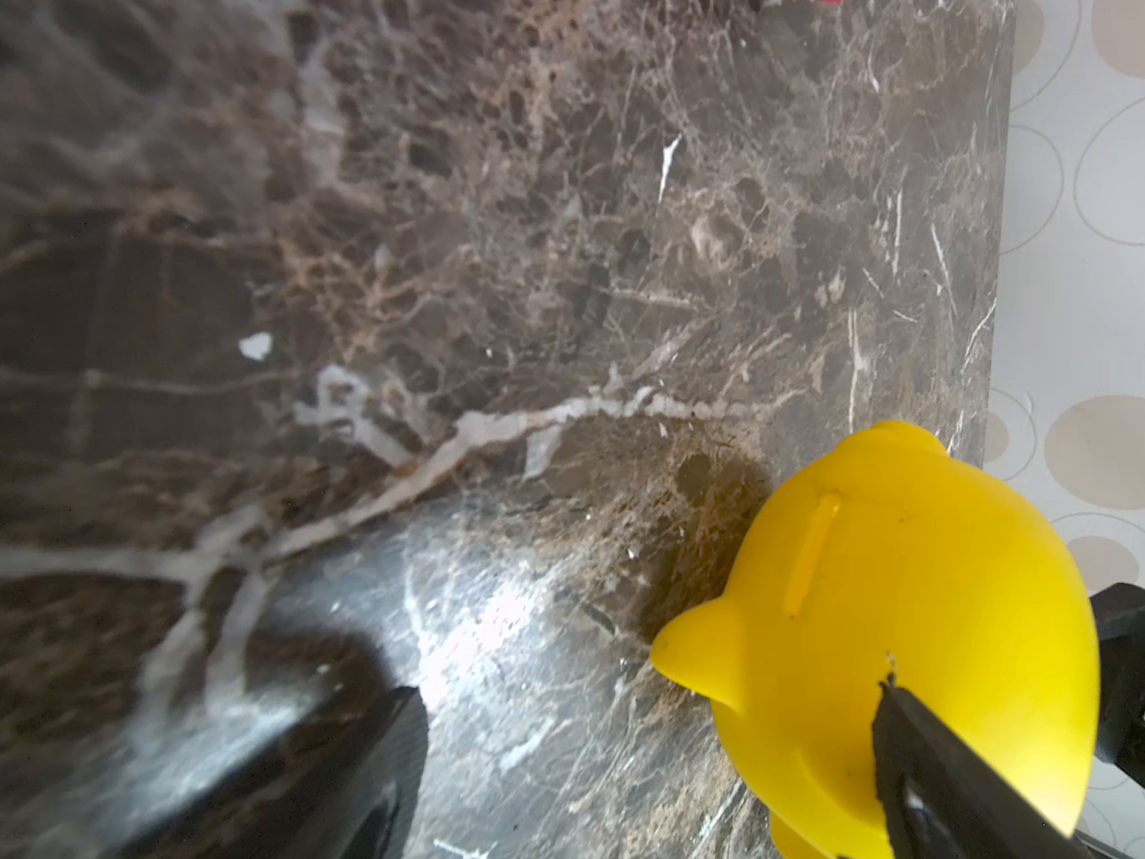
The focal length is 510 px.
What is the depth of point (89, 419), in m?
0.066
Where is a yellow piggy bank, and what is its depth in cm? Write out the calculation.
Position in the image: (900, 570)
Endpoints: (745, 779), (1071, 559)
Size in pixels = √((1071 - 745)² + (779 - 559)²) = 393 px
True size ≈ 9.8 cm
Distance = focal length · true size / size in pixels = 510 · 9.8 / 393 = 12.7 cm
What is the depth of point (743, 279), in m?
0.167
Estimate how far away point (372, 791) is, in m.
0.076
